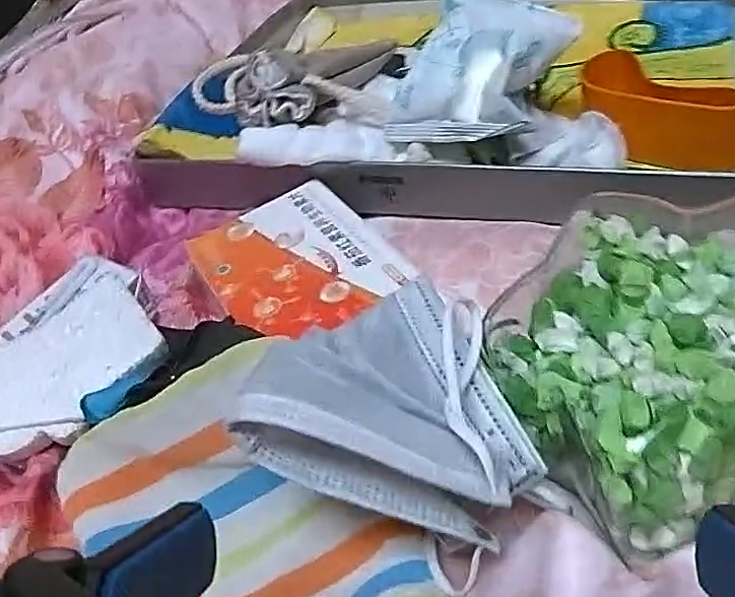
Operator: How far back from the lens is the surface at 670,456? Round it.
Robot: Roughly 0.22 m
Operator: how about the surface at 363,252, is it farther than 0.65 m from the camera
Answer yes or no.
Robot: No
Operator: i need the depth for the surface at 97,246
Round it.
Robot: Roughly 0.42 m
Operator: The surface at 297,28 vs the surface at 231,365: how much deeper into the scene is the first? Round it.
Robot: Roughly 0.31 m
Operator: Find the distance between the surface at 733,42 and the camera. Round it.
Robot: Roughly 0.46 m
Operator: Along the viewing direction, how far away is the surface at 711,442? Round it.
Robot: Roughly 0.22 m
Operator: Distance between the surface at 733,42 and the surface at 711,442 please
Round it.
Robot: Roughly 0.36 m
